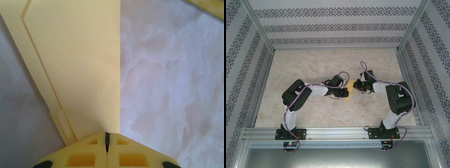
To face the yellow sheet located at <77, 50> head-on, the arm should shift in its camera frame up.
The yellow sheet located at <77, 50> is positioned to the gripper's left.
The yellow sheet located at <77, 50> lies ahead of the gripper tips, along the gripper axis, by 9 millimeters.
